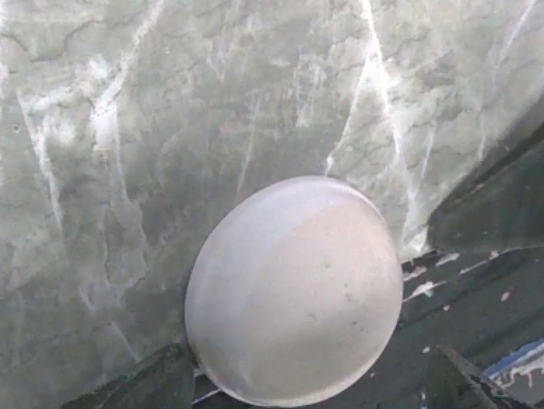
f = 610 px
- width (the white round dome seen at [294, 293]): 6 cm.
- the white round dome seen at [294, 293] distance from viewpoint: 14 cm.
